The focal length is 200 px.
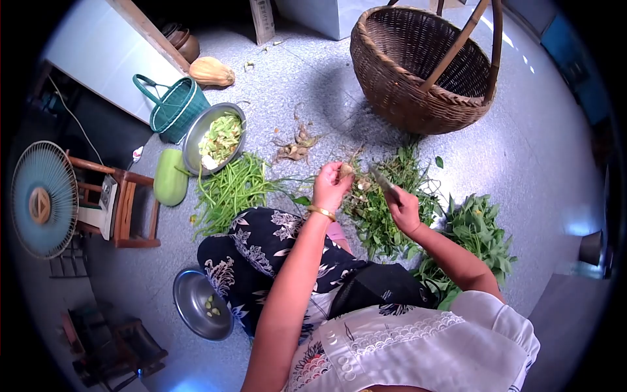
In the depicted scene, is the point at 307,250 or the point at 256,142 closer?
the point at 307,250

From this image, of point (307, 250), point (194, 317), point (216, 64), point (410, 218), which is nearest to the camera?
point (307, 250)

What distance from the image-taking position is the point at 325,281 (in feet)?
1.167

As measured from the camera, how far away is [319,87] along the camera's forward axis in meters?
0.788

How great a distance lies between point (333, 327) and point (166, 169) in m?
0.832

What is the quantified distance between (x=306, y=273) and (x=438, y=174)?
66.0 centimetres

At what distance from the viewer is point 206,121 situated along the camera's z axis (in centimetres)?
76.9

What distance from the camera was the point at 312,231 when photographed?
34.3cm

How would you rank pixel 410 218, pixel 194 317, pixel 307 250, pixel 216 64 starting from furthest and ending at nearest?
pixel 216 64
pixel 194 317
pixel 410 218
pixel 307 250

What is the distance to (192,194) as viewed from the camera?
80.7cm

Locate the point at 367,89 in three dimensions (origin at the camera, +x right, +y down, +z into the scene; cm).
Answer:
(15.6, -33.2, 52.1)

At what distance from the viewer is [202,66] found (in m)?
0.717

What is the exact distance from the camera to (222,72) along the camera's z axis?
755 millimetres

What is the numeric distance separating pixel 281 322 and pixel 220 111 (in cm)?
85.0

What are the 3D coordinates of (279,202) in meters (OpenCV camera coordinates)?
(-0.136, 0.010, 0.751)

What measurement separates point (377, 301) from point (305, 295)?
123mm

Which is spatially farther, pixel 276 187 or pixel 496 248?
pixel 276 187

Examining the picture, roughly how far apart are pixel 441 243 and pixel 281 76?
0.937 m

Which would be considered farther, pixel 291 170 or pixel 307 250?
pixel 291 170

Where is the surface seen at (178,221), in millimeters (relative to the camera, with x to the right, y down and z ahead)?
(-657, 106, 796)

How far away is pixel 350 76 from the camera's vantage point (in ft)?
2.542

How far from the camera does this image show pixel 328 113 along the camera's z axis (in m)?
0.770

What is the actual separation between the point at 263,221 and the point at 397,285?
283 mm
